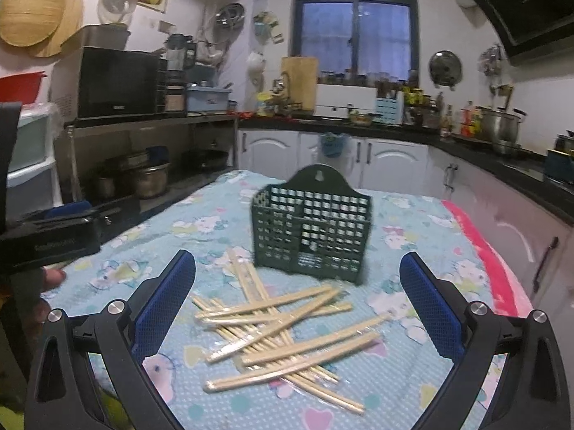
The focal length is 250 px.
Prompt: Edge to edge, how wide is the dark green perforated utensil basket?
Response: 6.8 inches

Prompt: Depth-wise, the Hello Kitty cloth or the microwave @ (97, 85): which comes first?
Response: The Hello Kitty cloth

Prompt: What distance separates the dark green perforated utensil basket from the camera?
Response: 13.8 inches

